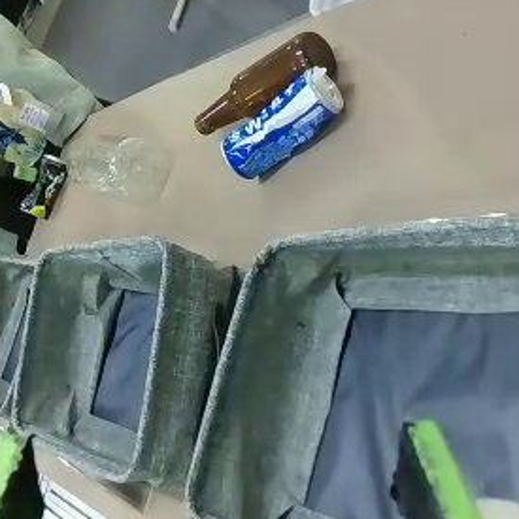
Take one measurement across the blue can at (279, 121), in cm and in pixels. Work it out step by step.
Actual span: about 5.3 cm
Opposite edges: (266, 105), (301, 147)
Span in pixels = sqrt((301 - 266)^2 + (147 - 105)^2) = 55 px
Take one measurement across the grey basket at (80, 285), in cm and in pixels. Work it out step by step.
Actual span: about 23.4 cm
Opposite edges: (87, 473), (145, 238)
Span in pixels = sqrt((145 - 87)^2 + (473 - 238)^2) = 242 px
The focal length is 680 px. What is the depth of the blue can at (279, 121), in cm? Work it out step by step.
Depth = focal length * actual span / span in pixels = 680 * 5.3 / 55 = 65.5 cm
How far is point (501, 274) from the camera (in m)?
0.417
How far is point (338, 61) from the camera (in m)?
0.671
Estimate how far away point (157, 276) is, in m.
0.676
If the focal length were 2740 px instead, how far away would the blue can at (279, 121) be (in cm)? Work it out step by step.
Depth = focal length * actual span / span in pixels = 2740 * 5.3 / 55 = 264.0 cm
